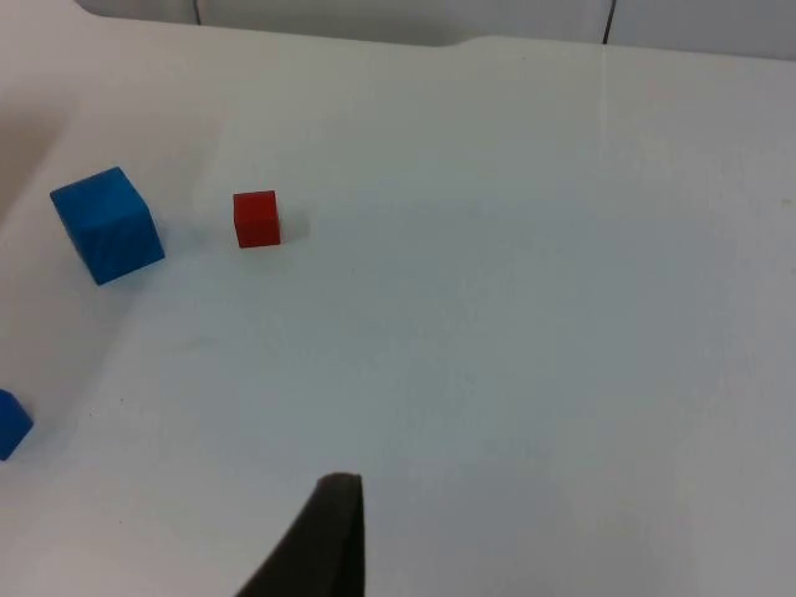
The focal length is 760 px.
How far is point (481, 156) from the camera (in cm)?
62.2
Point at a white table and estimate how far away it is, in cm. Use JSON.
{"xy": [522, 311], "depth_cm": 51.5}
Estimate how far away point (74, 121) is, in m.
0.641
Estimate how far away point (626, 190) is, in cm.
59.6
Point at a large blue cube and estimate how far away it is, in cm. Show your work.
Position in the image: (107, 224)
Edges: (88, 178), (131, 271)
Span in pixels = √((131 - 88)² + (271 - 178)²) = 102 px
Actual span ≈ 6.7 cm
Depth = focal length · actual span / span in pixels = 760 · 6.7 / 102 = 49.9 cm
